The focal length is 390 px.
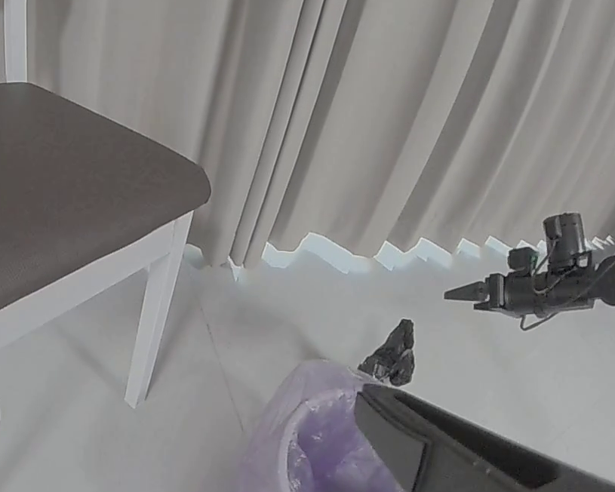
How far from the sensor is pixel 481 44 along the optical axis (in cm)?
94.0

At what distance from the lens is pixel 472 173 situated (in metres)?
1.268

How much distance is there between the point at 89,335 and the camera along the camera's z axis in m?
0.645

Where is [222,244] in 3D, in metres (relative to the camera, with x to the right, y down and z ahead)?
(-0.190, -0.003, 0.886)

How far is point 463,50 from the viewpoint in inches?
34.30

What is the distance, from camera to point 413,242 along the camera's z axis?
127.8cm

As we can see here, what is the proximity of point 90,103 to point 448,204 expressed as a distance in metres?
1.134

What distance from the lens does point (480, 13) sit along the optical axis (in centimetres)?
82.8

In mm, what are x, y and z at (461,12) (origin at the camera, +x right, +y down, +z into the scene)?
(386, -508, 823)

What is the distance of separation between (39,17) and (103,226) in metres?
0.541

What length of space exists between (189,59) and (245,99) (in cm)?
14.0

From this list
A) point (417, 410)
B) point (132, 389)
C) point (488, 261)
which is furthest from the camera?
point (488, 261)

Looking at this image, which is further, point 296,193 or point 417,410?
point 296,193

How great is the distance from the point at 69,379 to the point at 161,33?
63.1cm

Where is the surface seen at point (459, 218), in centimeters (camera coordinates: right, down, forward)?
(52.0, -8.4, 135.8)

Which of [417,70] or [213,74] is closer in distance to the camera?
[213,74]

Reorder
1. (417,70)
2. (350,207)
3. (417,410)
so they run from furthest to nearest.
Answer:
(350,207), (417,70), (417,410)

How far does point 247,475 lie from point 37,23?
0.762 meters

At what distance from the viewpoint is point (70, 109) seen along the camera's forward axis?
0.387 m

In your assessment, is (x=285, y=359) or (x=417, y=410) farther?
(x=285, y=359)

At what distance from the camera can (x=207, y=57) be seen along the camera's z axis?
0.610 meters

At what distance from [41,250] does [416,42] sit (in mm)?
908

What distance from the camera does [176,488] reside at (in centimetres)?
51.8
